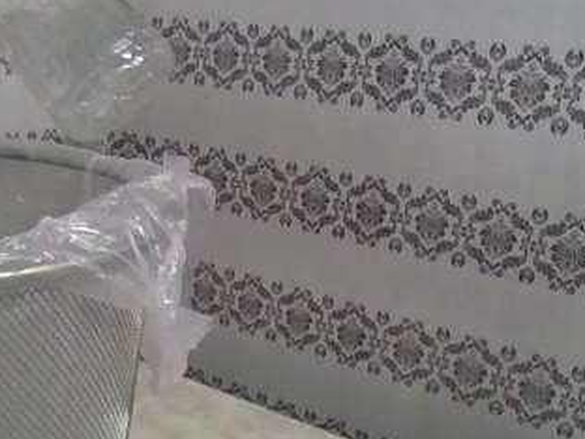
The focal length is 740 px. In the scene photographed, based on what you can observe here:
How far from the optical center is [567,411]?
70.4 centimetres

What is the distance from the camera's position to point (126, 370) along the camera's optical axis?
0.363 meters

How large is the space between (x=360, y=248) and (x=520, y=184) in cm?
16.0

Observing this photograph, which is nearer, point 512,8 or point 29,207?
point 29,207

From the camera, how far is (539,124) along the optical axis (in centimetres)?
67.2

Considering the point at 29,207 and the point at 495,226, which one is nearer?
the point at 29,207

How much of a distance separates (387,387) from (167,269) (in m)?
0.511

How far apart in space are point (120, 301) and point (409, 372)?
51.4cm

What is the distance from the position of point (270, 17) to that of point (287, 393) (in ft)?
1.322

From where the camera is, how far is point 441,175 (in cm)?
71.5

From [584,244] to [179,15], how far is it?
0.460m

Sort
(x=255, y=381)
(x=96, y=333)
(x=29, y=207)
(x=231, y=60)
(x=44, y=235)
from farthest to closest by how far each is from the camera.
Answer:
1. (x=255, y=381)
2. (x=231, y=60)
3. (x=29, y=207)
4. (x=96, y=333)
5. (x=44, y=235)

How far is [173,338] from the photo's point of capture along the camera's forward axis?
12.42 inches

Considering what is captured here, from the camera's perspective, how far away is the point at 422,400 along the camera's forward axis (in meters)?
0.761

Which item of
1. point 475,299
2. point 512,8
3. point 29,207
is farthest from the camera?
point 475,299

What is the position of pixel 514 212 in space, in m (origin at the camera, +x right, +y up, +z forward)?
(0.192, 0.005, 0.693)

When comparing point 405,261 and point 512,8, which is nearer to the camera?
point 512,8

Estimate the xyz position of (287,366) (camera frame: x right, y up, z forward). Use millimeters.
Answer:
(-7, -163, 823)

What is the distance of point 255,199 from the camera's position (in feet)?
2.637

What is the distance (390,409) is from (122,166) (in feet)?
1.474

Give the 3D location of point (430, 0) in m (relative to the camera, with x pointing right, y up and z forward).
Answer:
(0.119, 0.193, 0.689)

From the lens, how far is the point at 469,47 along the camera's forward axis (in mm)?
683

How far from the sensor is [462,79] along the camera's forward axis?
691 mm
